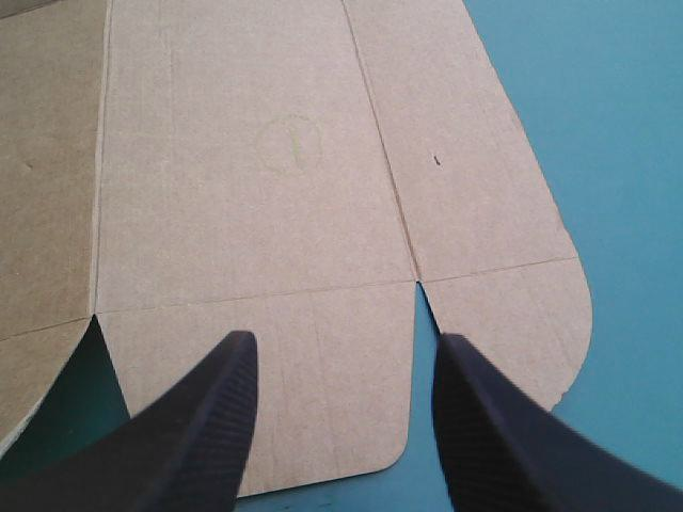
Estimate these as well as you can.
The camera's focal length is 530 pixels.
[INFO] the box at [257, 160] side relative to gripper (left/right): Left
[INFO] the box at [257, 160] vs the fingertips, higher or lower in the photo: Higher
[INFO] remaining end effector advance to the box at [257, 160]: 24 cm
